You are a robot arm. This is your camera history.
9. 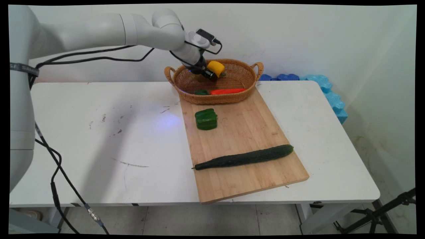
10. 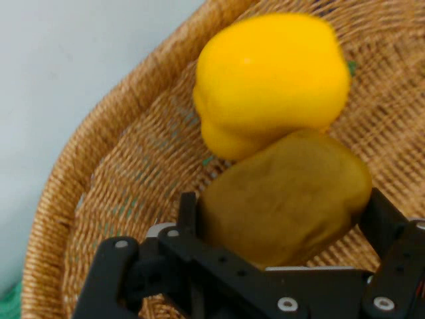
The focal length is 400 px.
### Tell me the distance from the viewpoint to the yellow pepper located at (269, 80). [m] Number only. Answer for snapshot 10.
0.176

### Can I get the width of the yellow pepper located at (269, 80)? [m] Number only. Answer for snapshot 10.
0.074

